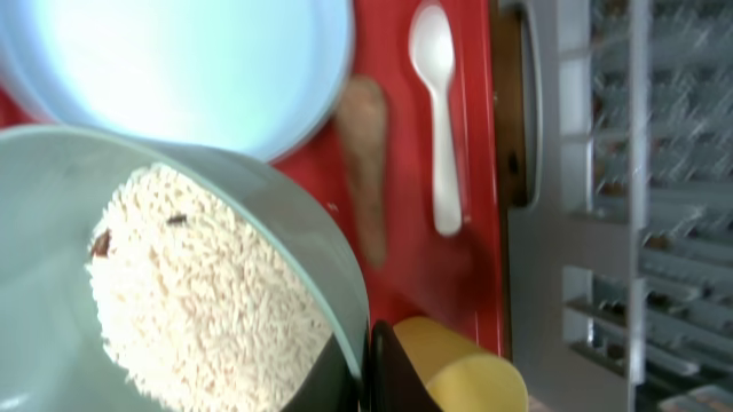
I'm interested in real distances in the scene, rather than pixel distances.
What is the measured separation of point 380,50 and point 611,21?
12.7 centimetres

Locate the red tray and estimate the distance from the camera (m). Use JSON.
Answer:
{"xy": [401, 263], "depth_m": 0.260}

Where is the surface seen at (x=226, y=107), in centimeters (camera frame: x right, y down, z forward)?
(-8.1, -5.8, 21.4)

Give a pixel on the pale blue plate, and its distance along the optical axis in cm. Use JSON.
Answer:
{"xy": [184, 57], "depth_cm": 20.5}

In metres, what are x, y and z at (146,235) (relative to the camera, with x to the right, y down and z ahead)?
(-0.072, 0.009, 0.120)

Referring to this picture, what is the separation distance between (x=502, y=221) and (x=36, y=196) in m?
0.256

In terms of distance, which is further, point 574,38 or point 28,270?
point 574,38

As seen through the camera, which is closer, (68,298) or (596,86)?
(68,298)

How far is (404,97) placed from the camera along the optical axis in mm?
245

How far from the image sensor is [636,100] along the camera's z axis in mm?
185

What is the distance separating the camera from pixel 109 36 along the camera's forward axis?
195 millimetres

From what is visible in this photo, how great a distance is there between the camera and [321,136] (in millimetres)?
232

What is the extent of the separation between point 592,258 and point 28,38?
1.076ft

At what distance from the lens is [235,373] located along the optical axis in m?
0.122

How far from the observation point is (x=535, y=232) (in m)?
0.259

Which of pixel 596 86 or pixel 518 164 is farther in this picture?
pixel 518 164

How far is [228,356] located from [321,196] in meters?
0.130

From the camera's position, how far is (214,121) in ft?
0.698

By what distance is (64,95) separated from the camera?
0.629 feet
